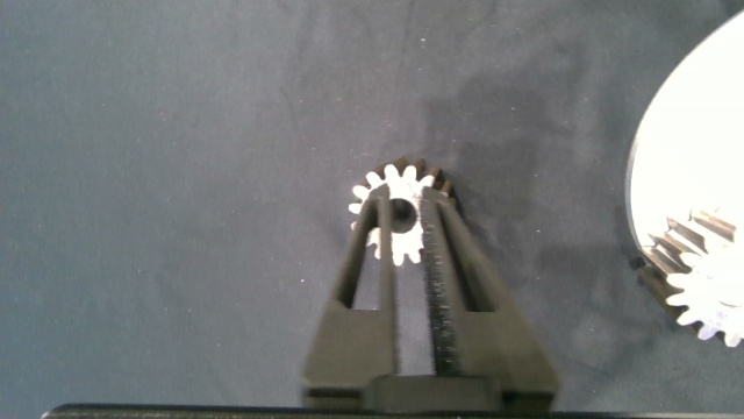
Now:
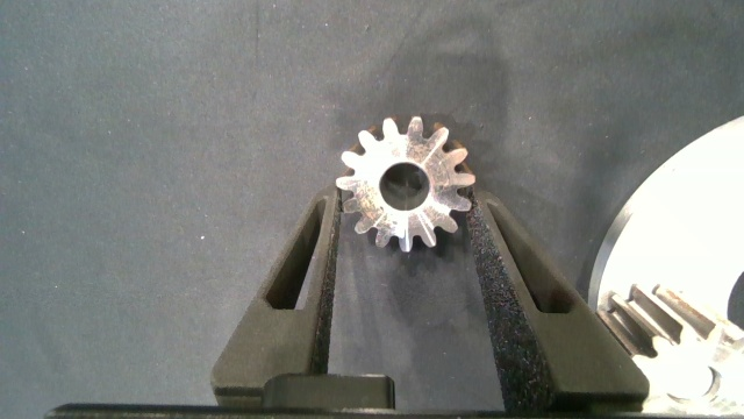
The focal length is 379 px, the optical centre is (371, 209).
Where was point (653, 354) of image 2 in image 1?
[688, 270]
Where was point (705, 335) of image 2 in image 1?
[731, 239]
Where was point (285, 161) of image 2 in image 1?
[342, 205]
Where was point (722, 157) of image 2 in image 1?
[702, 78]
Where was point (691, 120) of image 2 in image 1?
[660, 57]
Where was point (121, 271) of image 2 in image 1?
[255, 322]
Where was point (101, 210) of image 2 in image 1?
[232, 280]
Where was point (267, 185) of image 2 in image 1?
[335, 227]
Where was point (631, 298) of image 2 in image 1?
[670, 228]
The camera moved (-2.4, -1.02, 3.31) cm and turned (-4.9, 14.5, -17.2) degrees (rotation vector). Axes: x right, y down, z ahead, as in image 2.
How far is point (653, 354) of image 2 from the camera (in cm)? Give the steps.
In image 1: (688, 270)
Lens distortion: small
Corrected for the turn = (688, 270) rotated by (4.9, -14.5, 17.2) degrees = (527, 294)
Disparity in x = 527 - 653 = -126 px
Pixels from centre = 527 - 371 = 156 px
Depth = (focal length * move right - pixels from centre * move ahead) / disparity = (379 * (-2.4) - 156 * 3.31) / (-126) = (-909.6 - 516.36) / (-126) = -1425.96 / (-126) = 11.3 cm
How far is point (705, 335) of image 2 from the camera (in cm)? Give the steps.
In image 1: (731, 239)
Lens distortion: small
Corrected for the turn = (731, 239) rotated by (4.9, -14.5, 17.2) degrees = (564, 278)
Disparity in x = 564 - 705 = -141 px
Pixels from centre = 564 - 371 = 193 px
Depth = (focal length * move right - pixels from centre * move ahead) / disparity = (379 * (-2.4) - 193 * 3.31) / (-141) = (-909.6 - 638.83) / (-141) = -1548.43 / (-141) = 11.0 cm
